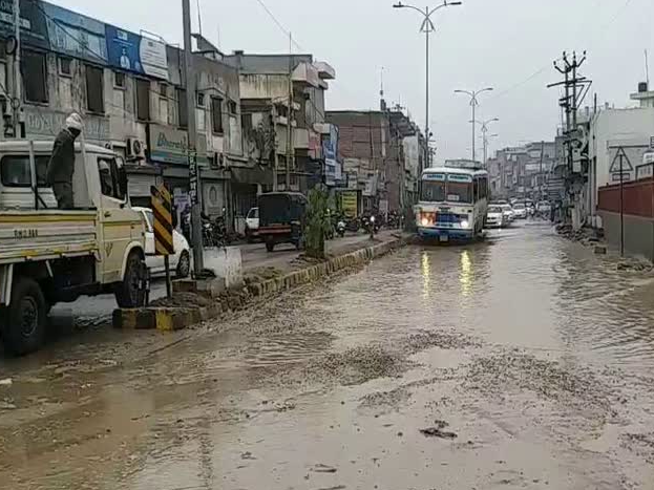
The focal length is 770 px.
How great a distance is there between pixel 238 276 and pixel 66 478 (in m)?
9.01

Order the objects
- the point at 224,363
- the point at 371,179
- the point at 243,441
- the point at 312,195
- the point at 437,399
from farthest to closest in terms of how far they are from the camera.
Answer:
the point at 371,179
the point at 312,195
the point at 224,363
the point at 437,399
the point at 243,441

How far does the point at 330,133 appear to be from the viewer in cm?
5275

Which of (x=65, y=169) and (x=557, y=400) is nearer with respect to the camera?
(x=557, y=400)

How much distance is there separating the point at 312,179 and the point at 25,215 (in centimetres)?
4012

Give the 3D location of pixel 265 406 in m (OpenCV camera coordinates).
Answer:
(-0.56, 1.47, 7.00)

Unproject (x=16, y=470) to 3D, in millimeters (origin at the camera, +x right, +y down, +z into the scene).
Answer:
(-2173, 1579, 5436)

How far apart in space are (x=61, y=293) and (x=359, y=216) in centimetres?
3943

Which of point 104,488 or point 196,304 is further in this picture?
point 196,304

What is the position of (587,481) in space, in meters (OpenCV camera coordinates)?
(1.70, 1.54, 5.01)

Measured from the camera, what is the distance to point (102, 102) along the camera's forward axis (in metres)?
26.3

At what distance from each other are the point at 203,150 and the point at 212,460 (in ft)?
90.2

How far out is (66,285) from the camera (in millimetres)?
10353

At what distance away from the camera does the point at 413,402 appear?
23.0 feet

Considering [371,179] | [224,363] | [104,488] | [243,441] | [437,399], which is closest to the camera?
[104,488]

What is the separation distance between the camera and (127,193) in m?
12.2

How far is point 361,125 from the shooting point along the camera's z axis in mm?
71466

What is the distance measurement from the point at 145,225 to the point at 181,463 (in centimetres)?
779

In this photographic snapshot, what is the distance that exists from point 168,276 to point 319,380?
15.9ft

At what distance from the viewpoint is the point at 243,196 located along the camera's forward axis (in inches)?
1570

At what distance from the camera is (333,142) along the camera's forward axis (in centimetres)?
5394

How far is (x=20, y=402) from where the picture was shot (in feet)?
24.0

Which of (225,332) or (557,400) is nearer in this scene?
(557,400)
